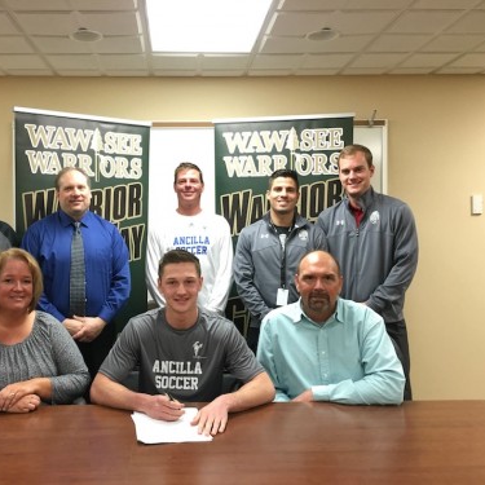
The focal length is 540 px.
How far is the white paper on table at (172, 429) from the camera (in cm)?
173.0
